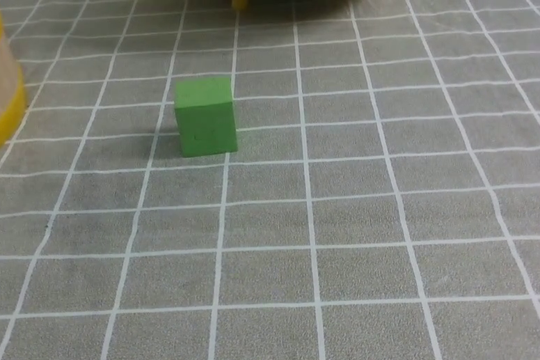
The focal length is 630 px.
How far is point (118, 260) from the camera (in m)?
0.325
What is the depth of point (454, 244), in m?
0.314
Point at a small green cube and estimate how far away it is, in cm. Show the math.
Position in the image: (202, 99)
Edges: (201, 79), (208, 154)
Size in pixels = √((208 − 201)² + (154 − 79)²) = 75 px
Physical size ≈ 4.6 cm
Distance = focal length × physical size ÷ size in pixels = 630 × 4.6 ÷ 75 = 38.6 cm
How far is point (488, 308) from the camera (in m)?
0.282
